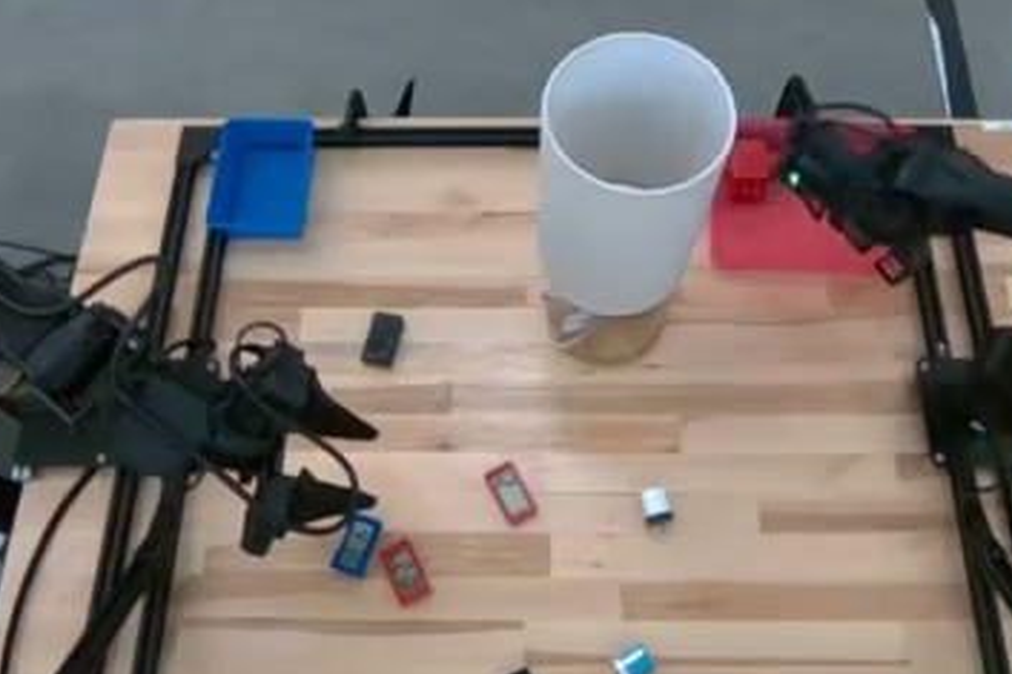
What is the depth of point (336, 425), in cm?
78.0
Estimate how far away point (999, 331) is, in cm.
92.1
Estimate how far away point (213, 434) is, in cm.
68.3
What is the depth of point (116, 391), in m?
0.599
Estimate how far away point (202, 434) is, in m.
0.681
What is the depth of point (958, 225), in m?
0.763
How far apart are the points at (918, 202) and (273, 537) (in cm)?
57.2
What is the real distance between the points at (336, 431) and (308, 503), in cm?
9.0
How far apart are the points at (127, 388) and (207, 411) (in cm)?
9.4
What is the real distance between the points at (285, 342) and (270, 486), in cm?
11.0
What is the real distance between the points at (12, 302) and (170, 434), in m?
0.181
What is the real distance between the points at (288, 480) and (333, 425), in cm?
11.2
